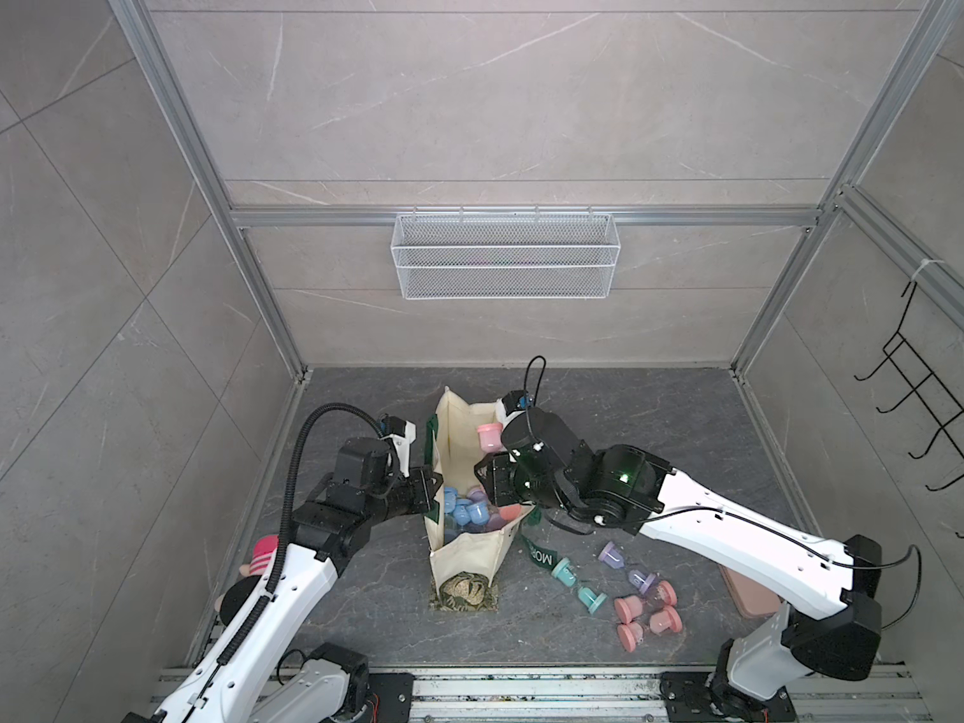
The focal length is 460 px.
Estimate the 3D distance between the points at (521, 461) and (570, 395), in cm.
69.1
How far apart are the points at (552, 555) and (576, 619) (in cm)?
12.1
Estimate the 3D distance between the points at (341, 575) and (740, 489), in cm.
84.4
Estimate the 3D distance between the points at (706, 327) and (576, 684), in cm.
86.4
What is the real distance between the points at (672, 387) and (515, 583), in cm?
65.4
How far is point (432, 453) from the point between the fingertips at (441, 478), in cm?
6.3
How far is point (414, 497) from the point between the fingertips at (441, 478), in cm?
10.4
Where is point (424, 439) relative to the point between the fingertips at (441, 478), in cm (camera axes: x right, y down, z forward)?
-4.1, -6.0, 7.6
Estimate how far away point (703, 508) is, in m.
0.451
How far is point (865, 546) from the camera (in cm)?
43.4
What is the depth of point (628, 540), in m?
0.912
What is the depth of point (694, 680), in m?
0.767
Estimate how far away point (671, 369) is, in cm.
124.3
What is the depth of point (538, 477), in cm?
51.1
